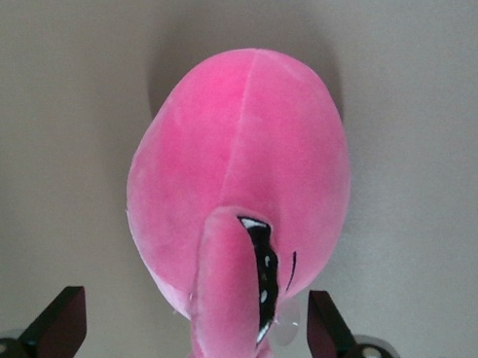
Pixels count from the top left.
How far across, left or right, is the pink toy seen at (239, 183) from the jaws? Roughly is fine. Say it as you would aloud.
right by two centimetres

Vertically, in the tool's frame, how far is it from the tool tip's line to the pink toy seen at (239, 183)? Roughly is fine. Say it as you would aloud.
up by six centimetres

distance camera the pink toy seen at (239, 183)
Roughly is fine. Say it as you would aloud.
sixteen centimetres

